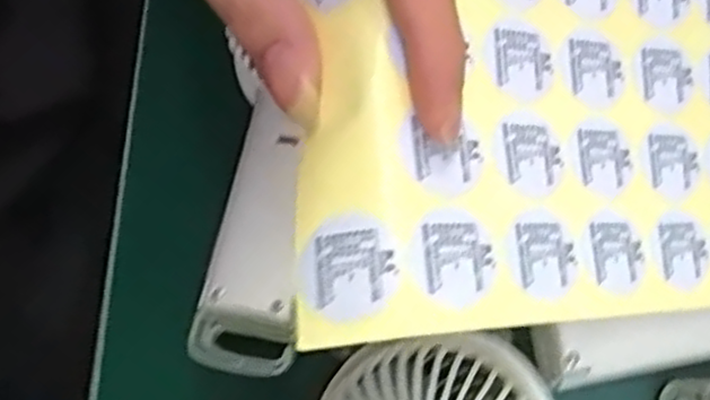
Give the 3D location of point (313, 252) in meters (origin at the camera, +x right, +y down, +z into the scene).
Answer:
(-0.009, 0.012, 0.178)

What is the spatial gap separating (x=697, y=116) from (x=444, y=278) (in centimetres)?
10.1

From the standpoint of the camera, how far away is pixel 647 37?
210mm

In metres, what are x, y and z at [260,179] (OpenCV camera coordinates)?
(-0.035, -0.009, 0.301)

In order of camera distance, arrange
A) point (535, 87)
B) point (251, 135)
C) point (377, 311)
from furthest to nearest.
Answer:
point (251, 135) > point (535, 87) > point (377, 311)

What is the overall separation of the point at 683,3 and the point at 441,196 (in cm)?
10.7

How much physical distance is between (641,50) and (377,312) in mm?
113

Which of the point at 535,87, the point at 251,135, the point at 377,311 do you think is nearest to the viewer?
the point at 377,311

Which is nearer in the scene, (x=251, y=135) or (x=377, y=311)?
(x=377, y=311)

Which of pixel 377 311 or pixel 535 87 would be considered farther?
pixel 535 87

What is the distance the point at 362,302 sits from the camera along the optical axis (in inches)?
6.76

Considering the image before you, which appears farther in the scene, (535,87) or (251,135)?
(251,135)

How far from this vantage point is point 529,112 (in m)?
0.194

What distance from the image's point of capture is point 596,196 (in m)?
0.197

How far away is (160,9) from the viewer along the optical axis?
0.358 meters

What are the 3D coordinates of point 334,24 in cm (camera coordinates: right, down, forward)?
(-0.5, -4.5, 19.2)

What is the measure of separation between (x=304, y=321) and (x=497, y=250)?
0.156 ft

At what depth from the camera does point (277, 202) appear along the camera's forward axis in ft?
0.974

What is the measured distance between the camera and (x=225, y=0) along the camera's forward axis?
0.197 metres

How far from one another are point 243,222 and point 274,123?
0.130ft

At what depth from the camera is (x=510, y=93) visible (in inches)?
7.63

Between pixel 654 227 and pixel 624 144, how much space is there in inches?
0.99

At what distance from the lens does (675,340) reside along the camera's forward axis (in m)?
0.261
